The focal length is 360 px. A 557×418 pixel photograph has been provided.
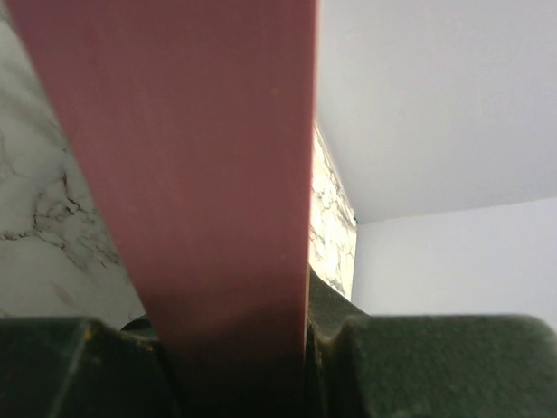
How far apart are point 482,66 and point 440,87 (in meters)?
0.069

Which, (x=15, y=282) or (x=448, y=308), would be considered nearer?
(x=15, y=282)

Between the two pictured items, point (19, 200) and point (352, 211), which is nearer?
point (19, 200)

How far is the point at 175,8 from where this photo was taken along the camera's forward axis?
3.7 centimetres

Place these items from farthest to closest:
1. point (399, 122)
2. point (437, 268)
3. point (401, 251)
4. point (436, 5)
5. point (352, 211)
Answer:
point (352, 211)
point (401, 251)
point (437, 268)
point (399, 122)
point (436, 5)

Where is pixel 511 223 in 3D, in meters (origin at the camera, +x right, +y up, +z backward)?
(0.491, -0.032, -0.740)

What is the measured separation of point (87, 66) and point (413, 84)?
2.222ft

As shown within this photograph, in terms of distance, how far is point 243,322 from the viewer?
6.5 centimetres

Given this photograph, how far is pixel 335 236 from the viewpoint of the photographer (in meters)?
0.723

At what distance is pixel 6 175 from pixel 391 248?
0.768m

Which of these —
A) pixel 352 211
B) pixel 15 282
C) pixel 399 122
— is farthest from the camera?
pixel 352 211

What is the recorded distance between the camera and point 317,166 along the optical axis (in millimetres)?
694

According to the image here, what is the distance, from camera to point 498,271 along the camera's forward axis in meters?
0.685

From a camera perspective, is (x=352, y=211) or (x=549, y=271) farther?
(x=352, y=211)

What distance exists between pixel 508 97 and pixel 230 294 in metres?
0.710

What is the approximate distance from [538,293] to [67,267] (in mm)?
732

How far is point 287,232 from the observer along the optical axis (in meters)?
0.054

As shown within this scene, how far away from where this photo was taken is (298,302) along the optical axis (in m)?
0.063

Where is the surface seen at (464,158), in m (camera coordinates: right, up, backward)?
(0.377, 0.102, -0.715)

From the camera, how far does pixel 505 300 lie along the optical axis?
64.5 cm

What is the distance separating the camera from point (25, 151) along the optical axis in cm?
21.7

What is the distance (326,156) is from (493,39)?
0.350 m

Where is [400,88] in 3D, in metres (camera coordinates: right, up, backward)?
(0.220, 0.218, -0.639)
